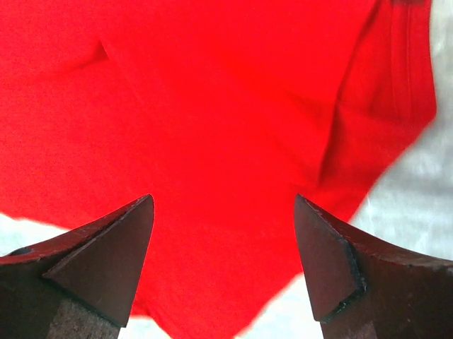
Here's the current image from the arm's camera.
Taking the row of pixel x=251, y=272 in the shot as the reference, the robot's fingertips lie above it.
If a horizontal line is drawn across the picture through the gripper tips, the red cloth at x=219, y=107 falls above it.
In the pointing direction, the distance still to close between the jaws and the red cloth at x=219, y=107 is 9.7 cm.
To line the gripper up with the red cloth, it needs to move 0.5 cm left.
